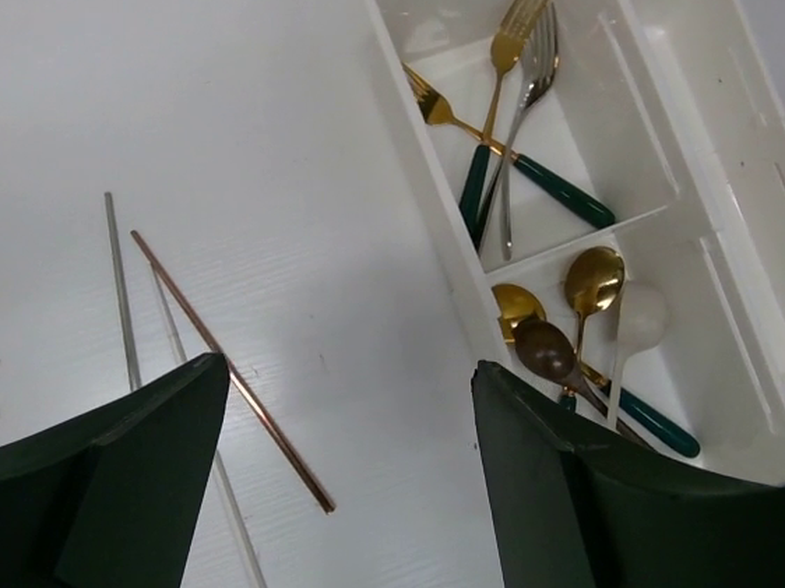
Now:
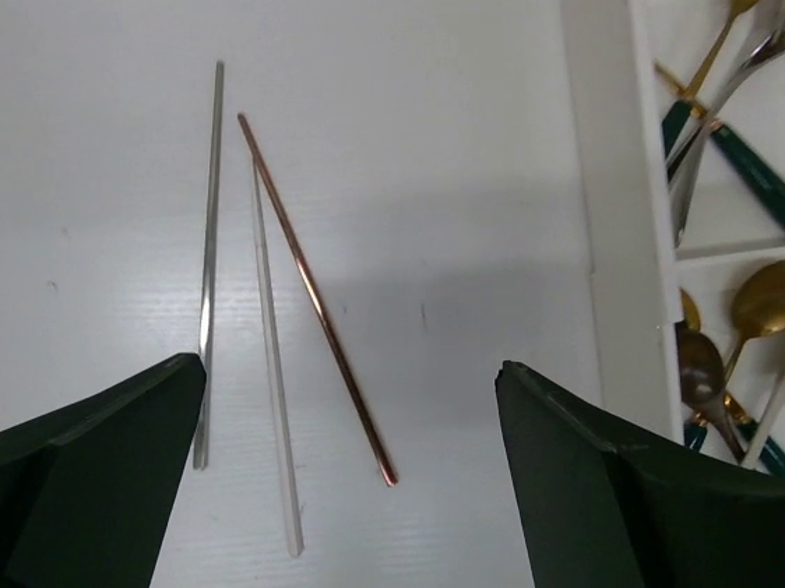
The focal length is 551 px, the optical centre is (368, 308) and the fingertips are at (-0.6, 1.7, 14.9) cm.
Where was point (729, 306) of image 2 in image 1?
[564, 294]
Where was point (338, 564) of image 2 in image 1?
out of view
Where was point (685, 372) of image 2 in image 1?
[539, 354]
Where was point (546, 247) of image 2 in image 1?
[411, 279]
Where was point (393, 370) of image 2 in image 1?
[309, 414]
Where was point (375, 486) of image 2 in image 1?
[315, 518]
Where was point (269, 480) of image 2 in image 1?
[222, 536]
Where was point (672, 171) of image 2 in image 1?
[489, 198]
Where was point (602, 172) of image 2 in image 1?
[429, 212]
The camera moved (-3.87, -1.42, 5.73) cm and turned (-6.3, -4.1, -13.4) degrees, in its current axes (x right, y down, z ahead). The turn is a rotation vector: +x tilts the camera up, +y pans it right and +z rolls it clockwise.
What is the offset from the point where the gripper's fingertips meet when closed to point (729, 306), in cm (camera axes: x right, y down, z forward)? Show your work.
Same point in image 1: (564, 294)
Lens distortion: small
With the camera's turn undone = (564, 294) rotated by (6.3, 4.1, 13.4) degrees = (615, 284)
Parallax in x = 615 - 729 = -114 px
Pixels from centre = 615 - 368 = 247 px
Depth = (focal length * move right - pixels from centre * move ahead) / parallax = (551 * (-3.87) - 247 * 5.73) / (-114) = (-2132.37 - 1415.31) / (-114) = -3547.68 / (-114) = 31.1 cm
Right of the camera ≈ 20.7 cm
Down from the camera ≈ -0.1 cm
Offset = (right, down, depth) - fingertips = (20.7, -0.1, 31.1) - (-0.6, 1.7, 14.9) = (21.3, -1.8, 16.2) cm
Between the fingers? no
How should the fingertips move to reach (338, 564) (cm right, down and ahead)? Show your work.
Same point in image 1: out of view, so can't triangulate
Depth by eye ≈ 32.5 cm
Right of the camera ≈ -1.8 cm
Down from the camera ≈ 15.3 cm
Offset = (right, down, depth) - fingertips = (-1.8, 15.3, 32.5) - (-0.6, 1.7, 14.9) = (-1.2, 13.6, 17.6) cm
Between the fingers? no
